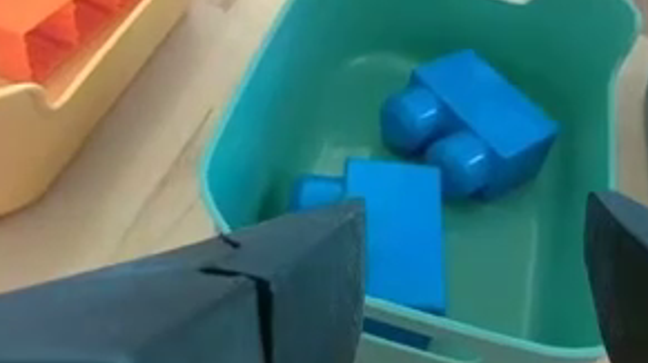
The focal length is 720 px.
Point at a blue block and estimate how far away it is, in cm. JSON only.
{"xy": [462, 119], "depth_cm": 32.5}
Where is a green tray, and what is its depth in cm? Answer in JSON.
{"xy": [379, 16], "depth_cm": 36.6}
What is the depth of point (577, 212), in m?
0.312
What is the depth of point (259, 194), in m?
0.276
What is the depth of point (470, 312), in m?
0.290
